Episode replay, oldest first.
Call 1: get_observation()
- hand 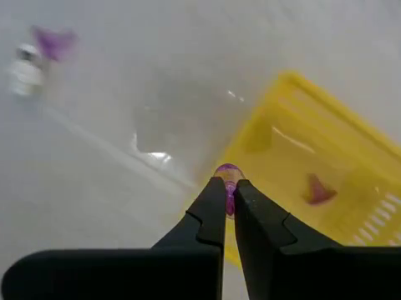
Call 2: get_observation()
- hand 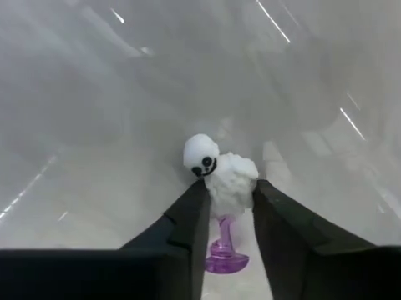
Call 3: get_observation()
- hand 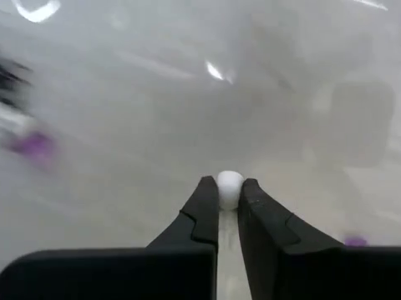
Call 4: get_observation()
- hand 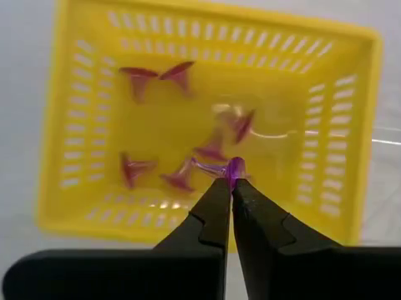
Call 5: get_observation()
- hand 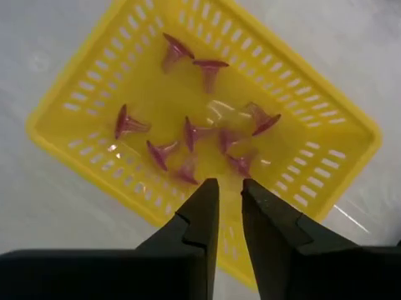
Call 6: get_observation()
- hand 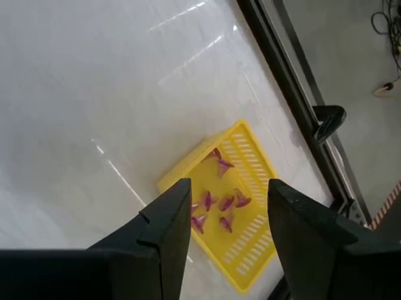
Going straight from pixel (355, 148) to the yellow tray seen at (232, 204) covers 199cm.
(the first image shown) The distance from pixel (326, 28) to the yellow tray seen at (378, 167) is 11cm.
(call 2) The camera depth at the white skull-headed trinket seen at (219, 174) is 9cm.
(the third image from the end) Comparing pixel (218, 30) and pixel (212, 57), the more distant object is pixel (212, 57).
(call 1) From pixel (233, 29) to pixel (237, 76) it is 3cm.
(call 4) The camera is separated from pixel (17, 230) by 18cm.
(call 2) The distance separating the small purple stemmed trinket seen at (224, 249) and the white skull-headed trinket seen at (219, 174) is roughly 4cm.
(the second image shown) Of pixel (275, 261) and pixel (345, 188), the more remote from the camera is pixel (345, 188).
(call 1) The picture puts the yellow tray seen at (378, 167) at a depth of 20cm.
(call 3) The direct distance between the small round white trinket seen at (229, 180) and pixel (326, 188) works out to 5cm.
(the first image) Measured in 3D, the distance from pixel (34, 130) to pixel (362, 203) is 26cm.
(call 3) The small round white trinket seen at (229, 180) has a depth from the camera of 10cm.
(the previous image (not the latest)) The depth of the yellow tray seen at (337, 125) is 16cm.
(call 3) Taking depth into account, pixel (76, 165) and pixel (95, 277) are 12cm apart.
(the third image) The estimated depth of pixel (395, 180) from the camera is 11cm.
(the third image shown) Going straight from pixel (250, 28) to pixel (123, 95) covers 6cm.
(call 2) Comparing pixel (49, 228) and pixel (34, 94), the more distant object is pixel (49, 228).
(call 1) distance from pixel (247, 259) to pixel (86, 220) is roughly 17cm
